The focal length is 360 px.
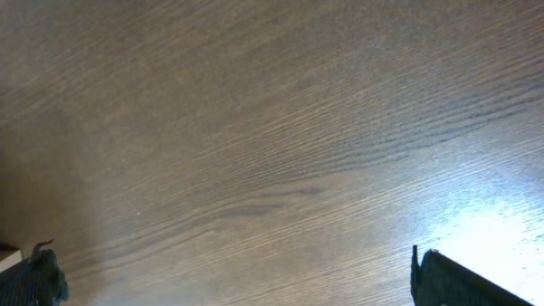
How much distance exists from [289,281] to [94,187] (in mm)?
207

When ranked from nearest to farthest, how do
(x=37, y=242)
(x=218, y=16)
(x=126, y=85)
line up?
(x=218, y=16)
(x=126, y=85)
(x=37, y=242)

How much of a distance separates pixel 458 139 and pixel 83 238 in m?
0.357

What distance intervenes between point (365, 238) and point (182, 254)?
17.0 centimetres

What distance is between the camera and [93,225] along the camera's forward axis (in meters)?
0.350

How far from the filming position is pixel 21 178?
34.7 cm

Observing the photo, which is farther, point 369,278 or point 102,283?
point 102,283

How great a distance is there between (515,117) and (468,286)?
266 mm

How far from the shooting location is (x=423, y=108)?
0.298m

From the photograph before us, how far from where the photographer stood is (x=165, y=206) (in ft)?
1.109

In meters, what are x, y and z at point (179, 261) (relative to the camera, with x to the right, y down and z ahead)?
(-0.091, 0.106, 0.350)

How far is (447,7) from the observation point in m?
0.280

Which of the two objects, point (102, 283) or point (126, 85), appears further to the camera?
point (102, 283)

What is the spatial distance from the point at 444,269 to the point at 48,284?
0.094m

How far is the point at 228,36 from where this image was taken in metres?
0.298

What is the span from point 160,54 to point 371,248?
0.251 meters

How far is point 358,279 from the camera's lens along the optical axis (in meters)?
0.336

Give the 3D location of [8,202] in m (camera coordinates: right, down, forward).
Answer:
(-0.275, 0.052, 0.355)

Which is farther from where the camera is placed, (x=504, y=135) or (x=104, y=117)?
(x=104, y=117)

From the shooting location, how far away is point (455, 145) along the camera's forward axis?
303 millimetres

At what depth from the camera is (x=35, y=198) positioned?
350mm

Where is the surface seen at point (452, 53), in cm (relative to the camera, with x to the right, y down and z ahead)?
(13.8, -7.7, 28.7)

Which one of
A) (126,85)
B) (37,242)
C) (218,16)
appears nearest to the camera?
(218,16)
